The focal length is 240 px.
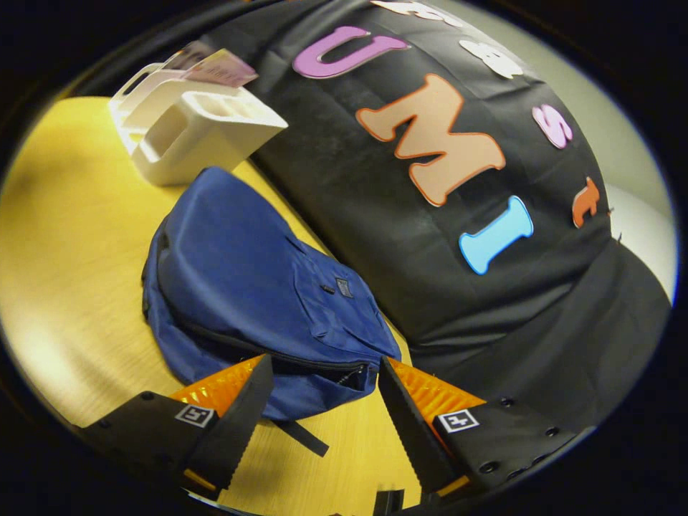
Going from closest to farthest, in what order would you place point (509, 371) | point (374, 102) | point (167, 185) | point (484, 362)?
point (167, 185) < point (374, 102) < point (509, 371) < point (484, 362)

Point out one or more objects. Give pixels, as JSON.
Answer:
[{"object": "blue fabric schoolbag", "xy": [256, 287]}]

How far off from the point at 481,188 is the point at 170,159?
71.8cm

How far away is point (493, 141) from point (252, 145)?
604mm

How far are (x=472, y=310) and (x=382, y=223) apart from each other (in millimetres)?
492

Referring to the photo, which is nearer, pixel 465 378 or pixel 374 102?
pixel 374 102

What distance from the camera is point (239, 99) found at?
0.978 feet

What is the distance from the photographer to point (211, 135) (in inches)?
9.10

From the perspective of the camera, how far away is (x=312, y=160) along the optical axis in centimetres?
57.9

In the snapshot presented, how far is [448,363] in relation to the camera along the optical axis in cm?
79.7

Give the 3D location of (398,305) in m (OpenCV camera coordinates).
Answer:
(0.186, 0.182, 0.749)

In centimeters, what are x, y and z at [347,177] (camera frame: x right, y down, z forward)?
(1.0, -24.8, 59.1)

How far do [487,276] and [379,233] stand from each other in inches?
16.13

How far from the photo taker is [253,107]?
0.327 m

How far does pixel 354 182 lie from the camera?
0.595 meters

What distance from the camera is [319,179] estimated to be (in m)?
0.602

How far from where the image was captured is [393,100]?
1.510ft

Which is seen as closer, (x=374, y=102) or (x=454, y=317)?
(x=374, y=102)
